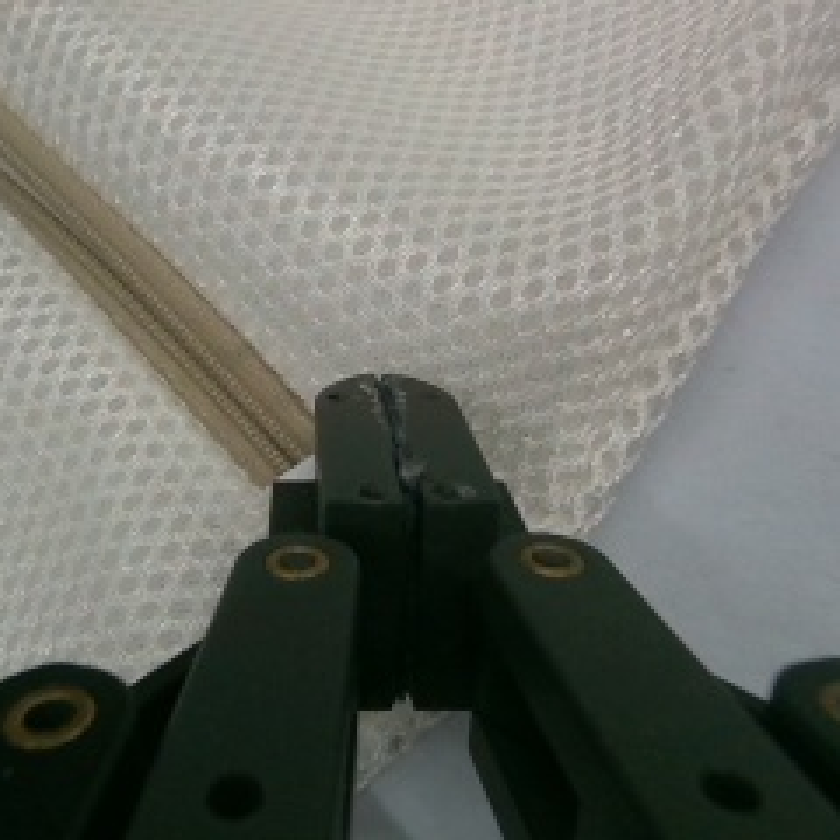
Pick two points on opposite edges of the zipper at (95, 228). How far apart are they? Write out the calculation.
Actual span ≈ 1.1 cm
Endpoints: (61, 260), (115, 210)
Span in the image = sqrt((115 - 61)^2 + (260 - 210)^2) = 74 px
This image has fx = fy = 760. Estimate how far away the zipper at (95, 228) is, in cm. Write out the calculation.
Depth = focal length * actual span / span in the image = 760 * 1.1 / 74 = 11.3 cm
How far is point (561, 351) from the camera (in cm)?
9.2
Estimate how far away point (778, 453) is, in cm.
10.6
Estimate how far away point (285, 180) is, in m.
0.105
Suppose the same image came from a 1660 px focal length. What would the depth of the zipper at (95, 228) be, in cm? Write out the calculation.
Depth = focal length * actual span / span in the image = 1660 * 1.1 / 74 = 24.7 cm
